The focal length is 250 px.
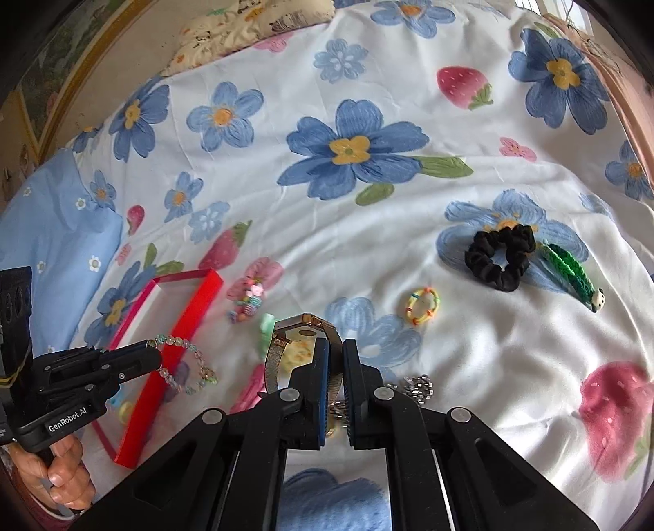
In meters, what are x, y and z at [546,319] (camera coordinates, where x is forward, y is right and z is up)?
(0.139, 0.165, -0.030)

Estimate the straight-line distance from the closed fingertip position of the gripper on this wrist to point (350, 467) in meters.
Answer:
0.085

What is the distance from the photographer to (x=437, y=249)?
0.221 metres

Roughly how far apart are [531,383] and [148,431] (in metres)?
0.359

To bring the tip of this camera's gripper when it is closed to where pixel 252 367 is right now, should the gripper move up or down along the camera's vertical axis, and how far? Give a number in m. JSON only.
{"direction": "down", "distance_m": 0.044}

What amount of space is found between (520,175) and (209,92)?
2.033 feet

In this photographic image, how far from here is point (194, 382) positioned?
22.2 centimetres

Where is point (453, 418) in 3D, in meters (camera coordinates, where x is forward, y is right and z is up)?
(0.060, 0.036, -0.041)

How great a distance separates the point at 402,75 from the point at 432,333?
48.1 centimetres

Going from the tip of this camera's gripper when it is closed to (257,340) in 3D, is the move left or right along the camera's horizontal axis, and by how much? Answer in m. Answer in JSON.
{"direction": "left", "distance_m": 0.073}

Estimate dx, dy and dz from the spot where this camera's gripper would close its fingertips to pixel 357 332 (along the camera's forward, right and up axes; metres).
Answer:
(0.077, 0.020, -0.008)

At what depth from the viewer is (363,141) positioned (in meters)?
0.413

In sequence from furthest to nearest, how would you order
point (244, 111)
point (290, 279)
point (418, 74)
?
point (244, 111)
point (418, 74)
point (290, 279)

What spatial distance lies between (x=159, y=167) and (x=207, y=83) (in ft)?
0.835

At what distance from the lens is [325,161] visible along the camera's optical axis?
1.432 ft

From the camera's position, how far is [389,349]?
186 millimetres

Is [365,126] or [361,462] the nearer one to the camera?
[361,462]

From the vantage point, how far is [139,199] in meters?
0.559

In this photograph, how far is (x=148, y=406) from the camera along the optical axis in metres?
0.195

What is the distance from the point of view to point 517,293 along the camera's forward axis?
0.163 metres

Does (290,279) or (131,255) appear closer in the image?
(290,279)

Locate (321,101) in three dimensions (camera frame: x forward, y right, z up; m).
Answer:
(0.415, -0.020, 0.358)

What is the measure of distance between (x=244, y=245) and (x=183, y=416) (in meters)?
0.252

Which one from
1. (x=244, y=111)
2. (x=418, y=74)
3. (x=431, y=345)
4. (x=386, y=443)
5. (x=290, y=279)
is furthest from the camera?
(x=244, y=111)

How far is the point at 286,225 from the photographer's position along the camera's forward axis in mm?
344

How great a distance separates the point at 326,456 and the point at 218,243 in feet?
1.251

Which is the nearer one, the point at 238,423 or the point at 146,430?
the point at 238,423
